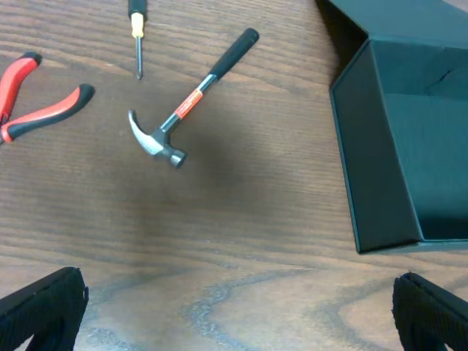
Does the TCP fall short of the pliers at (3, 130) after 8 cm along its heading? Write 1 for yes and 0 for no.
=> 1
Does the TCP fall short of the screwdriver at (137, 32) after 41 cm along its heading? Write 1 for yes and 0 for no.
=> 0
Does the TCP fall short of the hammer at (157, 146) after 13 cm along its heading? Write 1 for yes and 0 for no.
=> 1
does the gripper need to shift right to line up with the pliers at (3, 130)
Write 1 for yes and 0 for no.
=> 0
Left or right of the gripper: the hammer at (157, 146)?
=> Left, no doubt.
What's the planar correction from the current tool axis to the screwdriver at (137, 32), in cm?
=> You'd move 10.5 cm to the left and 6.2 cm up.
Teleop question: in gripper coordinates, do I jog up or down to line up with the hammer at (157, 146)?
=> To aim directly at the hammer at (157, 146), the end effector must shift, in its own frame, down.
